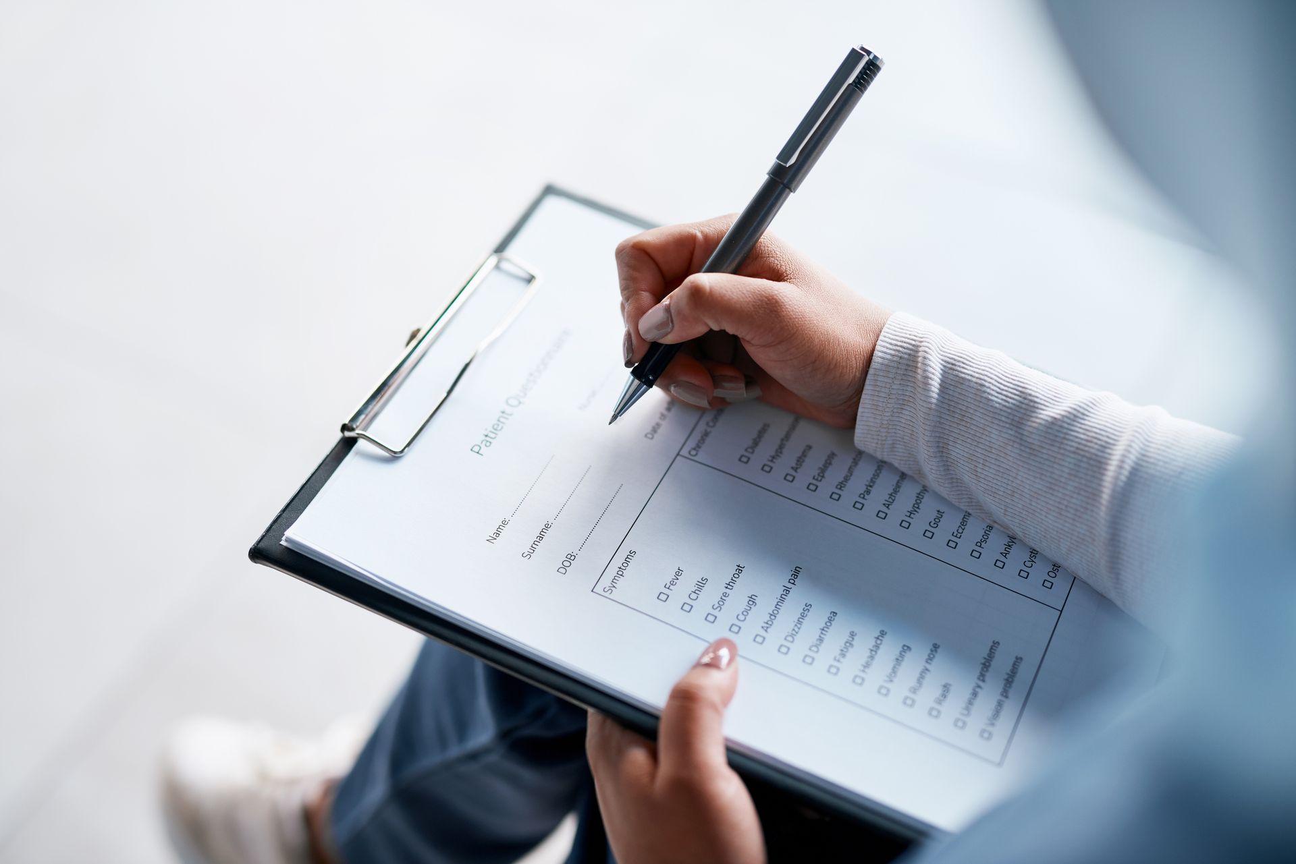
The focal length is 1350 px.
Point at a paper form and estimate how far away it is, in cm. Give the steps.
Location: (726, 554)
Edge pixels: (389, 411), (1134, 689)
Size in pixels = √((1134 - 389)² + (689 - 411)²) = 795 px
True size ≈ 23.9 cm
Distance = focal length · true size / size in pixels = 1350 · 23.9 / 795 = 40.6 cm
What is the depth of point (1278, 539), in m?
0.289
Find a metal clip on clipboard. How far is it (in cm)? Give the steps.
Location: (425, 343)
Edge pixels: (360, 440), (521, 263)
Size in pixels = √((521 - 360)² + (440 - 263)²) = 239 px
True size ≈ 8.0 cm
Distance = focal length · true size / size in pixels = 1350 · 8.0 / 239 = 45.2 cm
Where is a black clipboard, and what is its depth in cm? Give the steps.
Location: (553, 678)
Edge pixels: (325, 460), (896, 848)
Size in pixels = √((896 - 325)² + (848 - 460)²) = 690 px
True size ≈ 19.8 cm
Distance = focal length · true size / size in pixels = 1350 · 19.8 / 690 = 38.7 cm
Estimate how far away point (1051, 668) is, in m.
0.389
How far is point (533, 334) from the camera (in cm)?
46.7
